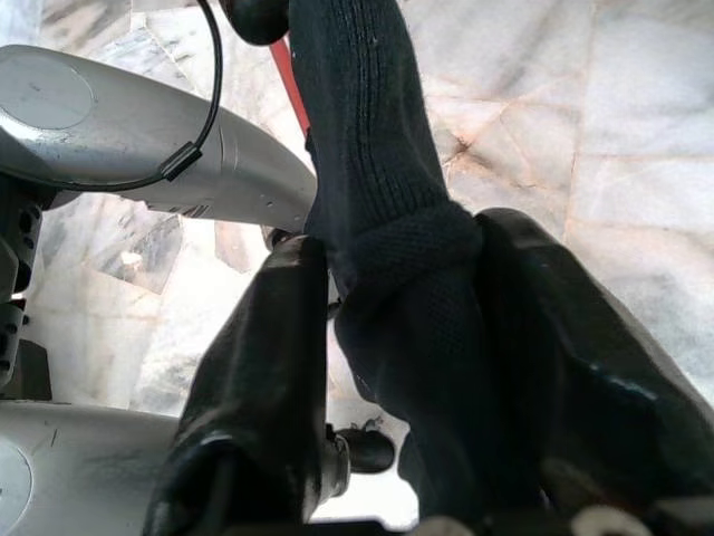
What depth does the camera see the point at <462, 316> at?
Looks like 2.9 in.

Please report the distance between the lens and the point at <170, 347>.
Roughly 40.0 in from the viewpoint.

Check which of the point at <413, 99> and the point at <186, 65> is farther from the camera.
The point at <186, 65> sits farther back.

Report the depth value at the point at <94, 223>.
I'd say 47.3 in.

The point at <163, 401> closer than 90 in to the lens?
yes

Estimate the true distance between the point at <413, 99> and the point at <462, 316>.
Roughly 1.6 in.

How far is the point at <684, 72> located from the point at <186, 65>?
It comes to 46.3 in.

